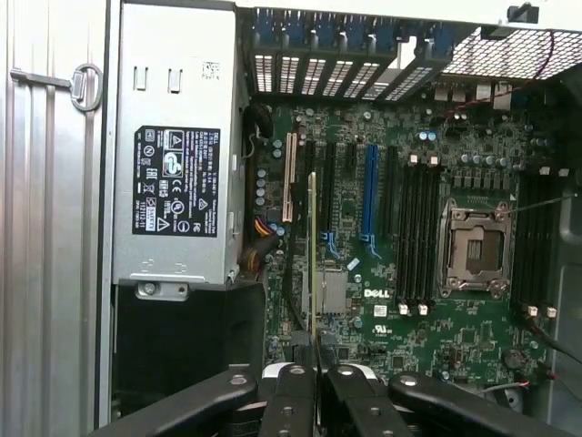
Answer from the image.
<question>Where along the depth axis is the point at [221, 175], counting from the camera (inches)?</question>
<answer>8.4in</answer>
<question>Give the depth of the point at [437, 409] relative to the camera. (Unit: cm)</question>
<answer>8.5cm</answer>
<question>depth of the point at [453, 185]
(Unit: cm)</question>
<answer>36.9cm</answer>
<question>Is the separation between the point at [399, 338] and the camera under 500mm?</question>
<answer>yes</answer>
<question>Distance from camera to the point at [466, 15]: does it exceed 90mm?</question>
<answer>yes</answer>
